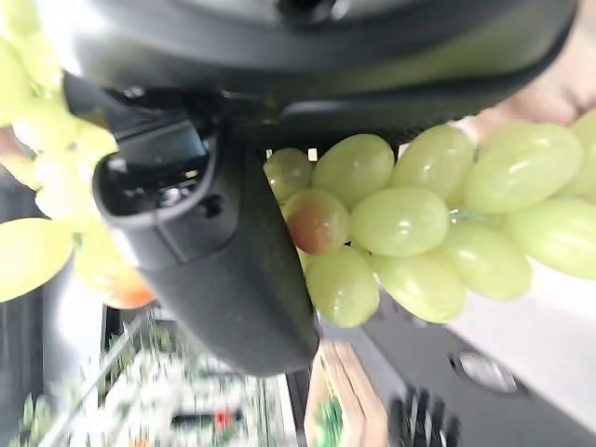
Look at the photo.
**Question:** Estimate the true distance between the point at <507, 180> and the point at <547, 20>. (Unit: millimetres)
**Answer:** 45 millimetres.

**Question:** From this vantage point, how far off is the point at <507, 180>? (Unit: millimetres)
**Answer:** 80 millimetres.

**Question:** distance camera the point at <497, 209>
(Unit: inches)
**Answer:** 3.5 inches.

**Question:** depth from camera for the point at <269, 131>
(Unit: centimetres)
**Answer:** 7.6 centimetres.

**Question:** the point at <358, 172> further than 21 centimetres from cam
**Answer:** Nope.

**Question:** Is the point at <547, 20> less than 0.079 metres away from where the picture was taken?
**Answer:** Yep.

